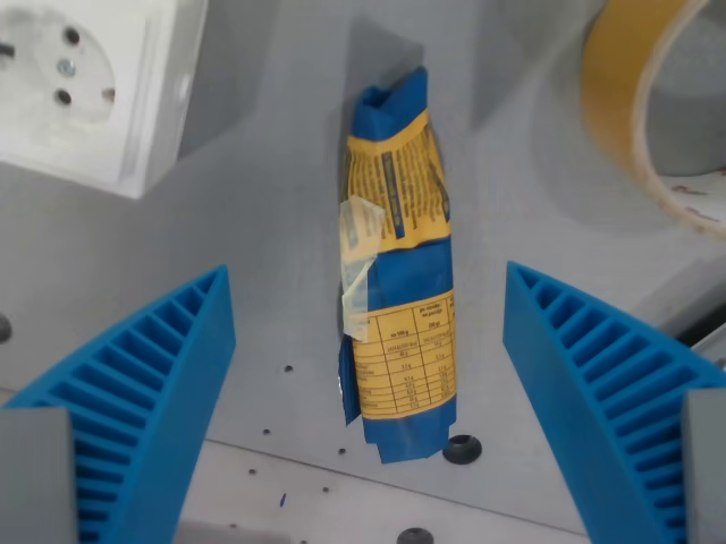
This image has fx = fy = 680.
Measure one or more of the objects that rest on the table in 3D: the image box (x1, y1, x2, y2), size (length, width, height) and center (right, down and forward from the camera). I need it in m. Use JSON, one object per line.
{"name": "blue and yellow wrapper", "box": [339, 68, 456, 462], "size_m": [0.150, 0.044, 0.036], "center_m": [0.014, 0.005, 0.257]}

